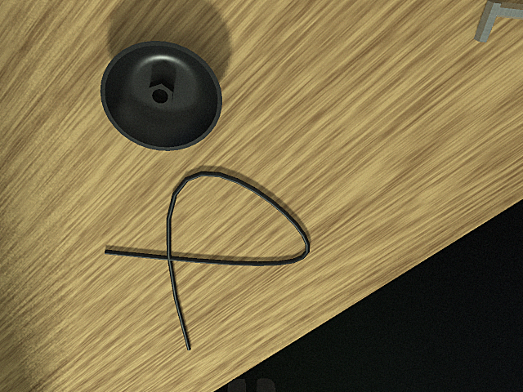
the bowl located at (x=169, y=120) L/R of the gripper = left
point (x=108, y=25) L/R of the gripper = left
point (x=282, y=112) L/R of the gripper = right
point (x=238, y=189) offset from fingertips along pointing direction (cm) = 26.6
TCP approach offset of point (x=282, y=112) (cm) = 26.7
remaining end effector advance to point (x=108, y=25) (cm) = 26.7
